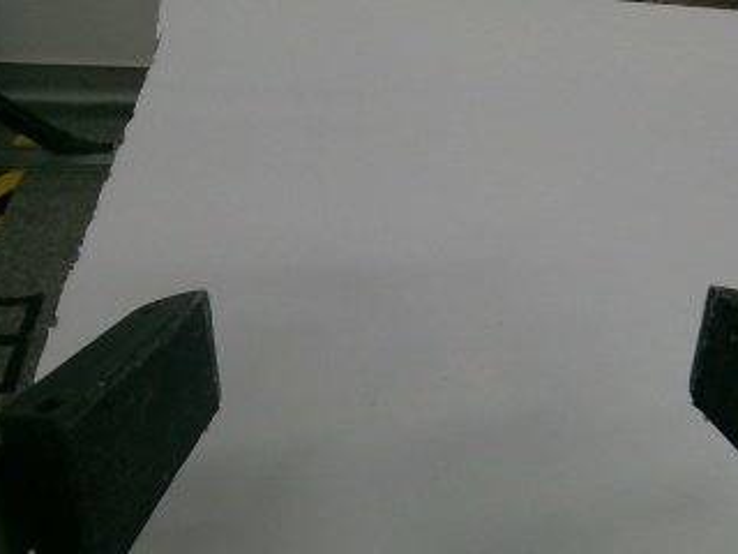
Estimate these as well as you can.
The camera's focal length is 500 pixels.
Which object, point x=508, y=432 or point x=300, y=49, has more distance to the camera?
Point x=300, y=49.
depth check: point x=213, y=222 beyond point x=157, y=128? (yes/no)
No.
How far is point x=132, y=70 away from point x=300, y=49?
1443 mm.
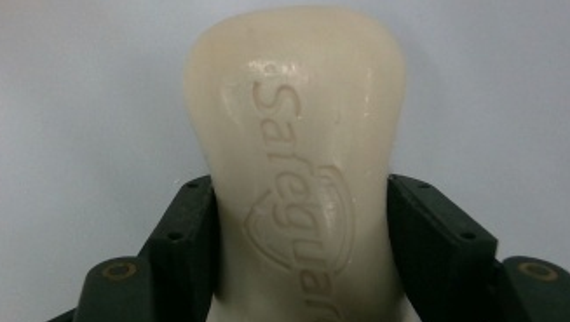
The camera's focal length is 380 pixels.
Which object, point x=413, y=286 or point x=176, y=42, has more distance to the camera?
Point x=176, y=42.
depth check: point x=136, y=7 beyond point x=244, y=169? (yes/no)
Yes.
How far is point x=192, y=63 away from point x=488, y=183?
88 mm.
